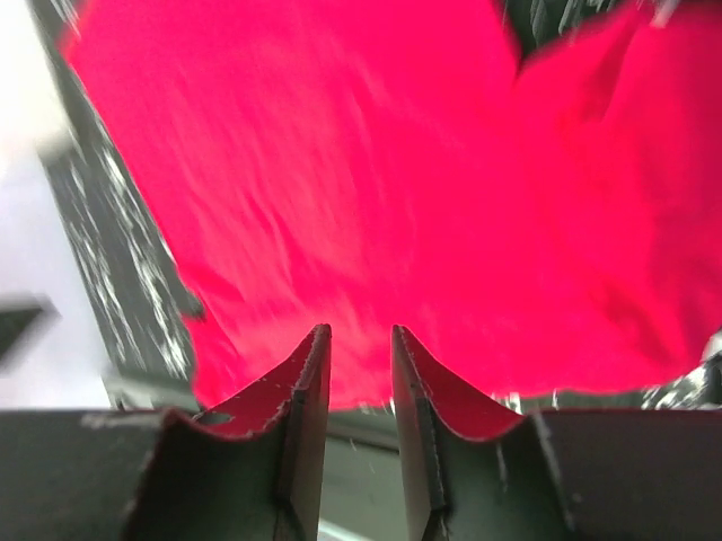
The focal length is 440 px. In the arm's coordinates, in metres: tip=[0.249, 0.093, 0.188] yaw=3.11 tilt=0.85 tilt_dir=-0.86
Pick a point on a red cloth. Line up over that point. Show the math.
Red cloth: pixel (354, 166)
Going straight down, the gripper lands at: (523, 247)
Error right in the image ≈ -0.134 m
Error up in the image ≈ 0.046 m
Image right, in the arm's axes = (cos(yaw), sin(yaw)) = (cos(3.11), sin(3.11)) = (-1.000, 0.032)
Image up, in the arm's axes = (-sin(yaw), cos(yaw)) = (-0.032, -1.000)
Move = error right · image right + error up · image up = -0.134 · (-1.000, 0.032) + 0.046 · (-0.032, -1.000) = (0.133, -0.050) m
New position = tip + move = (0.249, 0.093) + (0.133, -0.050) = (0.382, 0.043) m
Distance to move = √(0.133² + (-0.050)²) = 0.142 m
Already lined up (within 0.02 m)? 0.142 ≥ 0.02, so no
